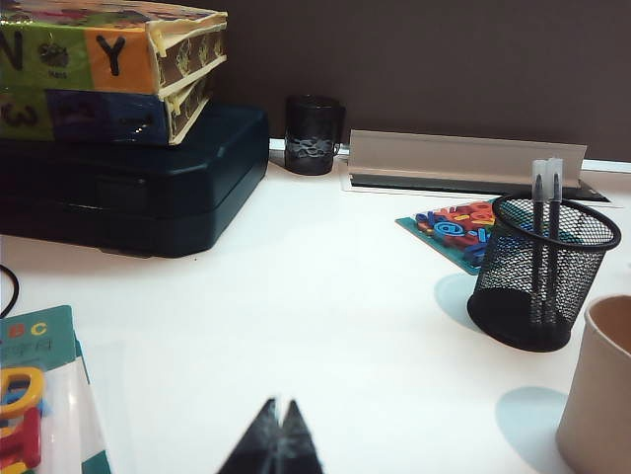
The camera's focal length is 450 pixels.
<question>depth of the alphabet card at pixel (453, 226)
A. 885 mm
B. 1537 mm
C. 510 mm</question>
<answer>C. 510 mm</answer>
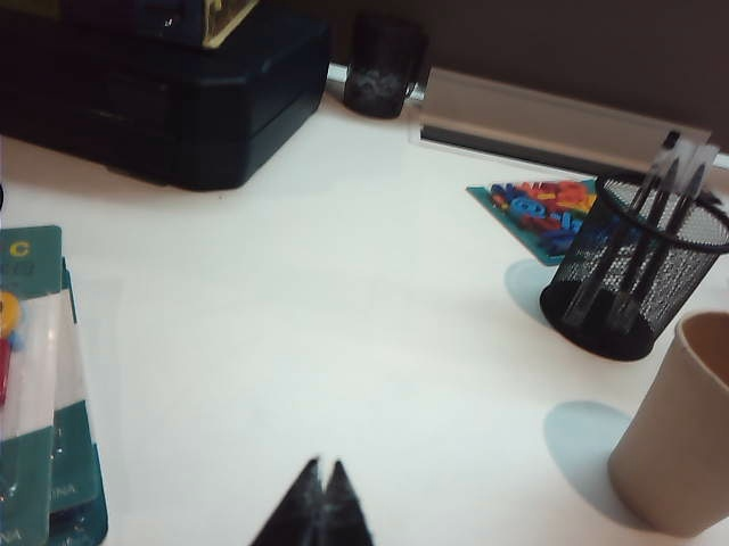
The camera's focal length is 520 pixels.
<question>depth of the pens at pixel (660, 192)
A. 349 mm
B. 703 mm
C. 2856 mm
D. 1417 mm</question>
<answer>A. 349 mm</answer>
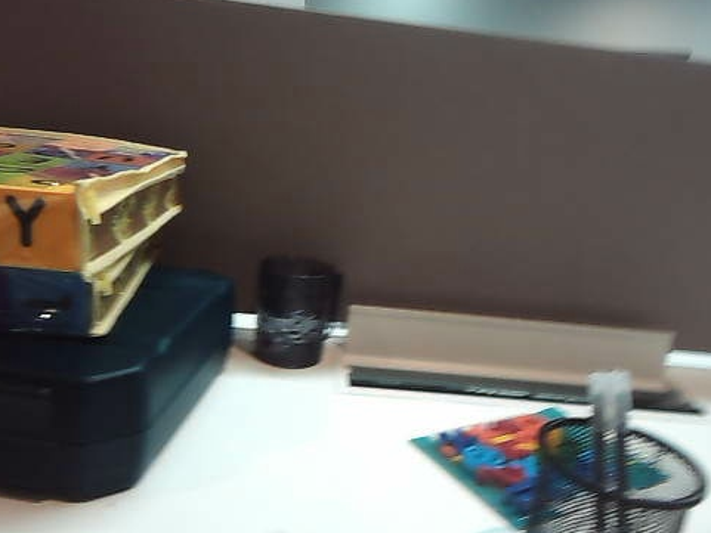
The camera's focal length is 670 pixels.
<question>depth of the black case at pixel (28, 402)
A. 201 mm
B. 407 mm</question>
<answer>B. 407 mm</answer>
